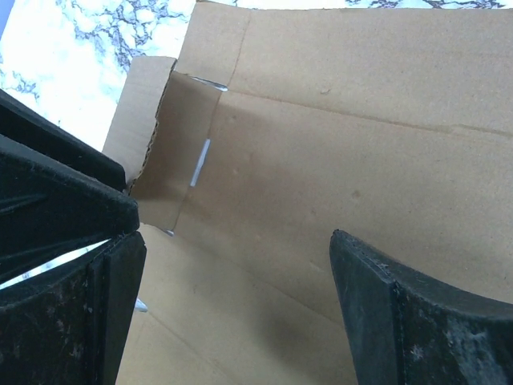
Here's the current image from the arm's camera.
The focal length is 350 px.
What's the distance between the gripper's fingertips and the cardboard at (393, 127)? (Unit: millimeters) Roughly is fine.
82 mm.
